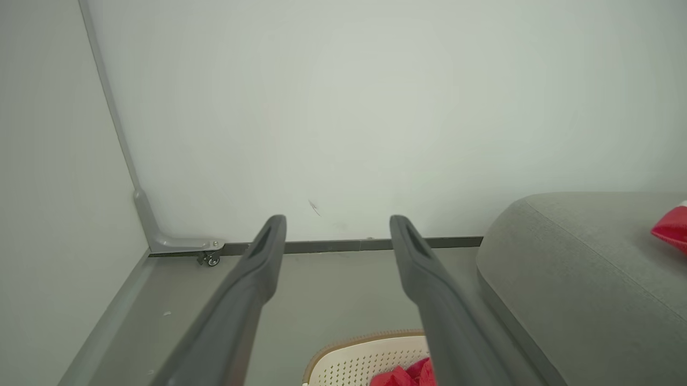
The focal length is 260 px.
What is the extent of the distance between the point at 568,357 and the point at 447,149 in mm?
558

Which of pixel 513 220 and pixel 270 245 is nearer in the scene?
pixel 270 245

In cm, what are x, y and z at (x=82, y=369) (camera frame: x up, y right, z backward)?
(-33.0, -52.1, -48.2)

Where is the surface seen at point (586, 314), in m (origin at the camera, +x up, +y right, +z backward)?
(-0.189, 0.416, -0.425)

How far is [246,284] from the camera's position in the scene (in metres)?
0.073

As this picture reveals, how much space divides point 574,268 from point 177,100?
92.1 cm

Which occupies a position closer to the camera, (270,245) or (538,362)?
(270,245)

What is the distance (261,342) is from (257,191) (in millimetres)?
402

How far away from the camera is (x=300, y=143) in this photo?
0.713 meters

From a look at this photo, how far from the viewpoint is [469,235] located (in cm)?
95.3

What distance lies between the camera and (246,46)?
1.938 feet

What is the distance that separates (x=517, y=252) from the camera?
1.906 feet

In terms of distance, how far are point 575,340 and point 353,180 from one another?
60.3 centimetres

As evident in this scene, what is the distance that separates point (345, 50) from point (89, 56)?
0.567 metres

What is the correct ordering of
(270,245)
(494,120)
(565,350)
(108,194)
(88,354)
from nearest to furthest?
(270,245), (565,350), (88,354), (108,194), (494,120)

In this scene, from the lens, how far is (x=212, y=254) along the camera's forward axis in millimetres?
780

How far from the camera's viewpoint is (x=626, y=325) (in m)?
0.370

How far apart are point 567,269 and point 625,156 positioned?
0.739 m

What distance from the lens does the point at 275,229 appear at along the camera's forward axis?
9.5 cm

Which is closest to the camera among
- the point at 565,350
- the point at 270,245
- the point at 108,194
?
the point at 270,245

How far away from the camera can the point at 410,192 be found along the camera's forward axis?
32.71 inches

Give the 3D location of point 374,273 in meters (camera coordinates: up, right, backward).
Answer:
(-0.219, 0.099, -0.828)

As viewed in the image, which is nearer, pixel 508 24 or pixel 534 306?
pixel 534 306
